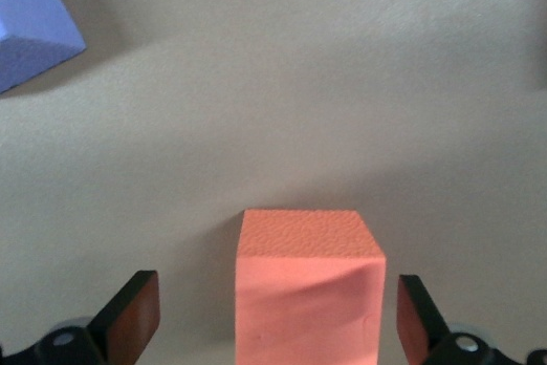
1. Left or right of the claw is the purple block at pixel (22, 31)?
left
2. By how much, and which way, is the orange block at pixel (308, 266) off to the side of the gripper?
right: 1.2 centimetres
